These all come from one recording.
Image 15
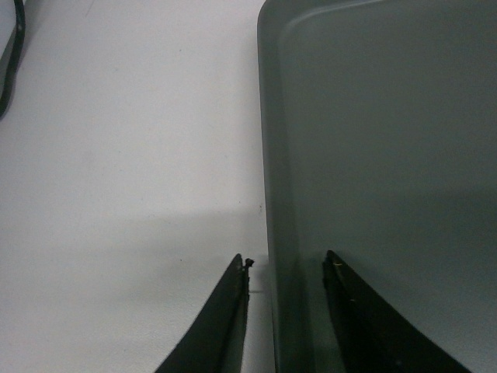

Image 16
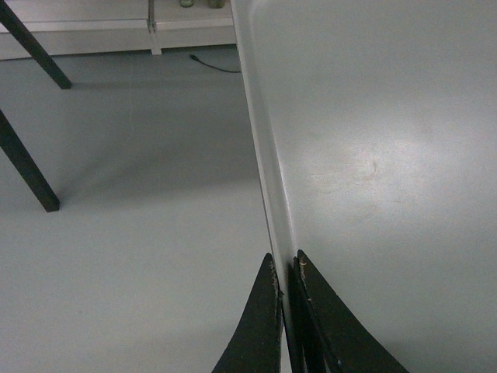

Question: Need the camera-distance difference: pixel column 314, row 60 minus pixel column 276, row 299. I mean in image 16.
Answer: Looks like 5.7 cm.

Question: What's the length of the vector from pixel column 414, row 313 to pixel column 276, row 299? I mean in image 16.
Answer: It's about 5.8 cm.

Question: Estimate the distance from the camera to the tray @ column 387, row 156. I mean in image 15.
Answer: 11.9 cm or so.

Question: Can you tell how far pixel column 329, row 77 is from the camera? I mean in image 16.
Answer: Estimated at 12.8 cm.

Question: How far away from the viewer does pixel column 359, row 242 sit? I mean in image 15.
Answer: The depth is 10.6 cm.

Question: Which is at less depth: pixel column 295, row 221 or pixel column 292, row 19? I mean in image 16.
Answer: I'd say pixel column 295, row 221.

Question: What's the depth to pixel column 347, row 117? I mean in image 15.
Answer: About 13.1 cm.

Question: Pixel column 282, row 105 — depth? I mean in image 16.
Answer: Roughly 12.5 cm.

